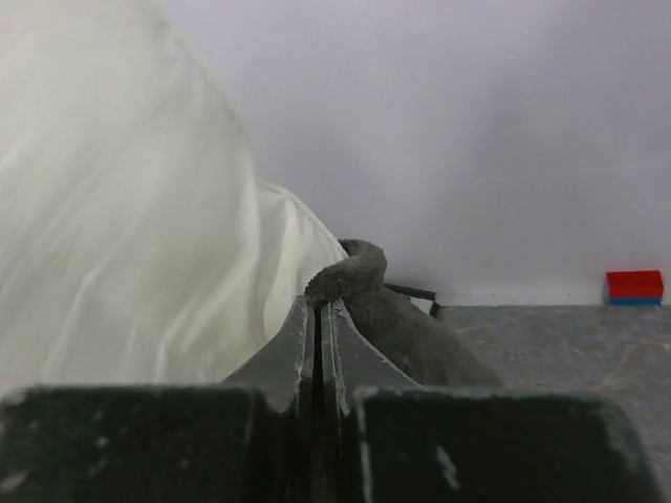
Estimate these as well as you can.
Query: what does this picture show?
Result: a close-up from a gripper's camera as it grips some dark fabric next to a large white cloth, with a small block off to the side.
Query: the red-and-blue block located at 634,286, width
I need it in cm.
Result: 5
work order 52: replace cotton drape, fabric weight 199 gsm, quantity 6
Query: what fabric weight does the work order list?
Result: 199 gsm
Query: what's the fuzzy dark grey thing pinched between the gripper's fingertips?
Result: a piece of fabric
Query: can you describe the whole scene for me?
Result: a dark gripper is holding a bunched-up piece of dark grey fabric, with a big piece of white cloth filling the left side. behind them is a plain pale wall above a grey surface. a small two-tone block sits over on the right.
